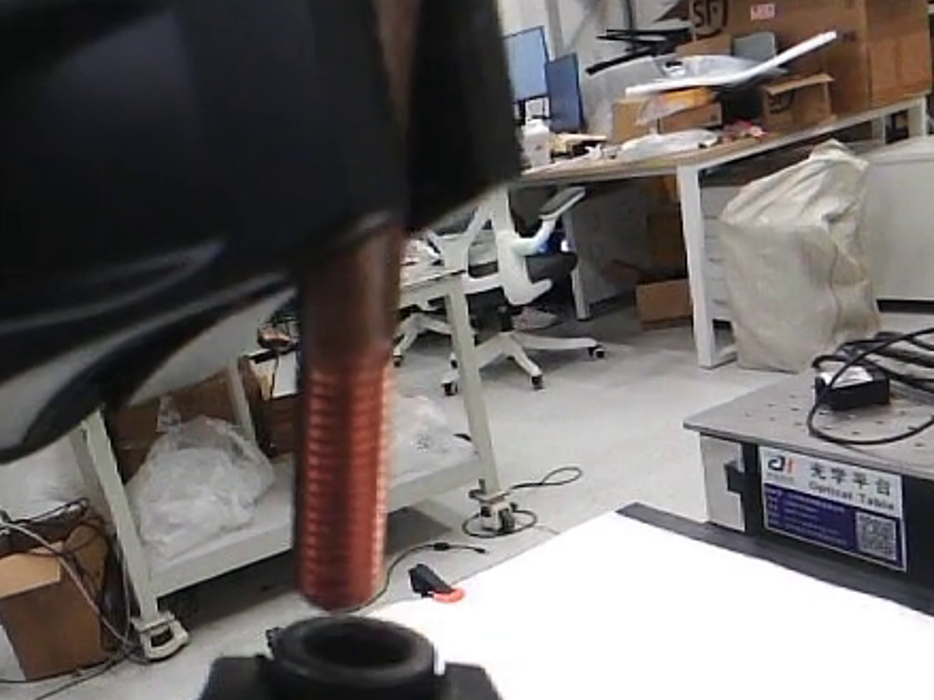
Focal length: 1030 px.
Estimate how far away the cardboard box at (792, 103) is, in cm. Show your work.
Actual size ≈ 27.8 cm
Edge pixels: (762, 109), (829, 98)
Size in the image = √((829 − 762)² + (109 − 98)²) = 68 px
Distance = focal length × actual size ÷ size in the image = 1030 × 27.8 ÷ 68 = 421.1 cm
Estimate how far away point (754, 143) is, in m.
3.888
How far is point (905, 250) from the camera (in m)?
3.884
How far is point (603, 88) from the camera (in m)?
4.654
